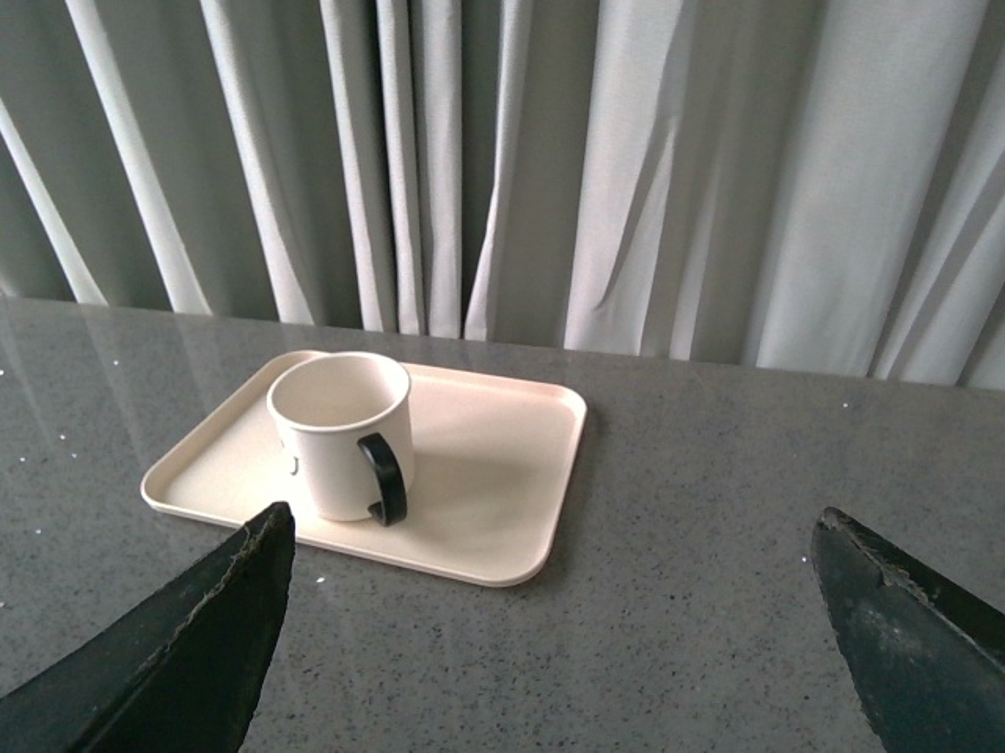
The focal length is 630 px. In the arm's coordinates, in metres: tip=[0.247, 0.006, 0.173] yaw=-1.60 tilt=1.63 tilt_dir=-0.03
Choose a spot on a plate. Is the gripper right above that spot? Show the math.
Plate: pixel (489, 472)
Spot straight below the gripper: below the image
Gap right in the image: about -0.021 m
Gap up in the image: about 0.316 m
Image right, in the arm's axes = (cos(yaw), sin(yaw)) = (cos(-1.60), sin(-1.60)) = (-0.029, -1.000)
Image up, in the arm's axes = (-sin(yaw), cos(yaw)) = (1.000, -0.029)
Move = gap right * image right + gap up * image up = -0.021 * (-0.029, -1.000) + 0.316 * (1.000, -0.029) = (0.317, 0.012) m
Goal = tip + move = (0.247, 0.006) + (0.317, 0.012) = (0.564, 0.018) m
Distance to move = sqrt(0.317^2 + 0.012^2) = 0.317 m
Lined up (within 0.02 m)? 0.317 >= 0.02, so no
